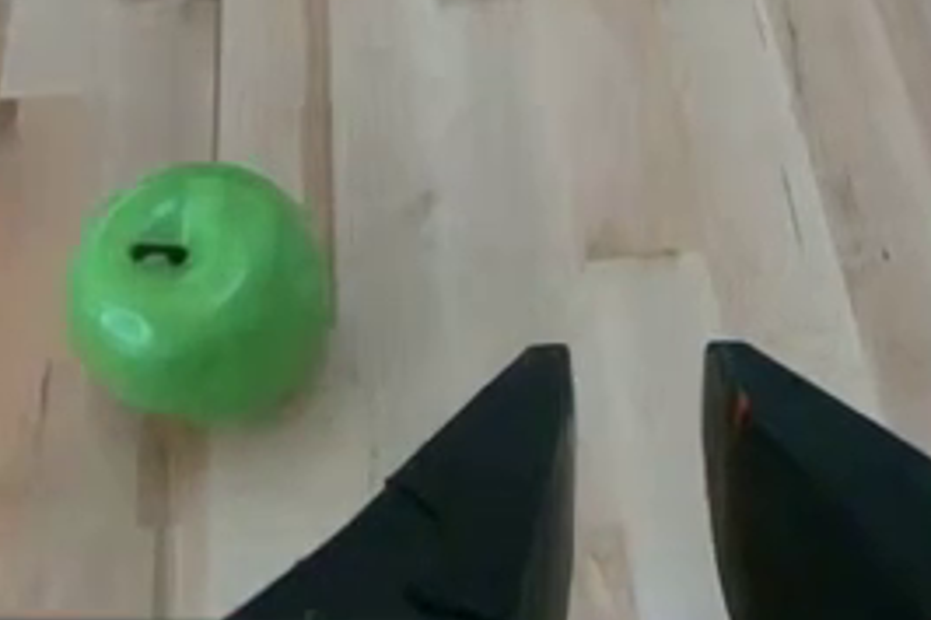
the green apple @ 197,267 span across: 76 mm
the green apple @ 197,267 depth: 329 mm
